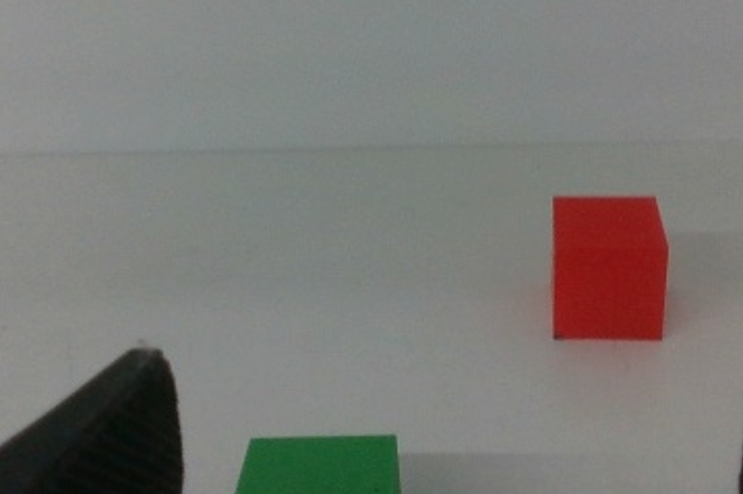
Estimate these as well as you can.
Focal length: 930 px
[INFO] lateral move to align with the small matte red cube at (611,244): 81 millimetres right.
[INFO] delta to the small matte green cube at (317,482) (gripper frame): 37 millimetres left, 123 millimetres down and 142 millimetres forward.
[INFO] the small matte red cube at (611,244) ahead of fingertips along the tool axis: 280 millimetres.
